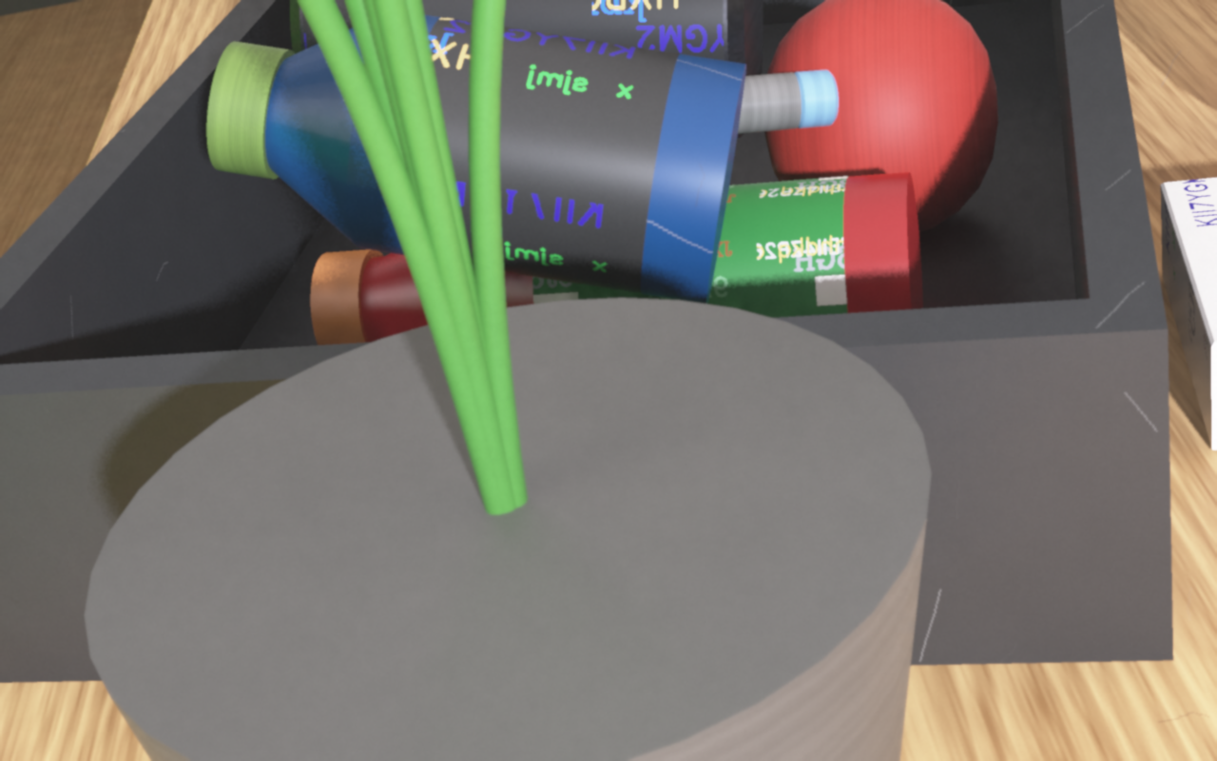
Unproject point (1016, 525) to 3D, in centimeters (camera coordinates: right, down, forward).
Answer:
(7.8, 2.8, 36.3)

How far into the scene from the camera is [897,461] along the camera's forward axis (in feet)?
0.848

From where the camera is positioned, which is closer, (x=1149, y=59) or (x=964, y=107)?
(x=964, y=107)

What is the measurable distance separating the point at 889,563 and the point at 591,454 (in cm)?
5.2

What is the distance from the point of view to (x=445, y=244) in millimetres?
241

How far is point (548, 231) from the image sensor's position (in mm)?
416

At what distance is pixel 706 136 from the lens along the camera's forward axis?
16.04 inches

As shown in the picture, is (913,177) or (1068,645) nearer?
(1068,645)

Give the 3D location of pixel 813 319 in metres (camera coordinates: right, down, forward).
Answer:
(0.039, -0.012, 0.360)

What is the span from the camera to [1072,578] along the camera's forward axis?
36.8 cm

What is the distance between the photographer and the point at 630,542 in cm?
25.2

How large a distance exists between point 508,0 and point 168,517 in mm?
253

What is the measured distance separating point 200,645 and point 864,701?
0.086 m

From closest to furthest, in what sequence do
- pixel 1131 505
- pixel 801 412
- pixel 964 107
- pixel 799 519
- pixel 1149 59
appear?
pixel 799 519, pixel 801 412, pixel 1131 505, pixel 964 107, pixel 1149 59

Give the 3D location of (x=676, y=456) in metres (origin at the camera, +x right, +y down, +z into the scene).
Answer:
(0.010, 0.011, 0.269)

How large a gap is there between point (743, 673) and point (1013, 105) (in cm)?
41.7

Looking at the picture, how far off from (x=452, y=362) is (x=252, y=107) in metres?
0.195

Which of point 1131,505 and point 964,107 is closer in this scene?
point 1131,505

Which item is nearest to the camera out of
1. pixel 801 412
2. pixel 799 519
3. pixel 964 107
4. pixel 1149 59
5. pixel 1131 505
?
pixel 799 519

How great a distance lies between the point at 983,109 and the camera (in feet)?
1.670

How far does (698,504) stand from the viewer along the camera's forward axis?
0.257 metres

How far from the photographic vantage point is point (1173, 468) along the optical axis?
0.429 metres

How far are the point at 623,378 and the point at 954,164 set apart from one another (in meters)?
0.241
